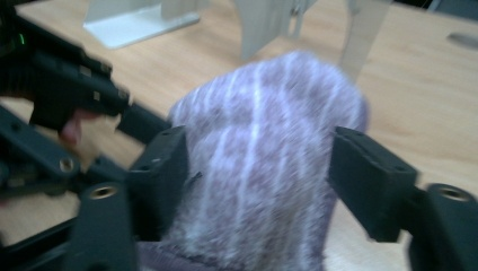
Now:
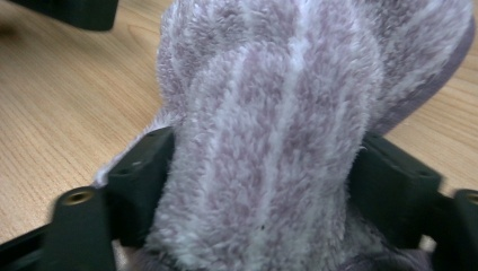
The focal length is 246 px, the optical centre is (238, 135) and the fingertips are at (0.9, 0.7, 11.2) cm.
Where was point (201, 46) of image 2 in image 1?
[201, 128]
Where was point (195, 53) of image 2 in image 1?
[197, 131]
